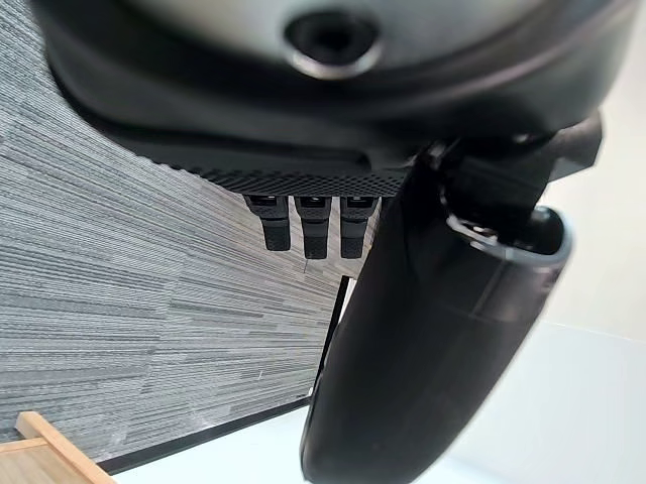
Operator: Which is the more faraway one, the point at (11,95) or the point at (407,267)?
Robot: The point at (11,95).
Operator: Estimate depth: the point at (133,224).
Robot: About 63.1 centimeters.
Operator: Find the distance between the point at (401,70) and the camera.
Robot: About 5.3 centimeters.
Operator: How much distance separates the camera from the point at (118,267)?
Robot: About 61.6 centimeters.
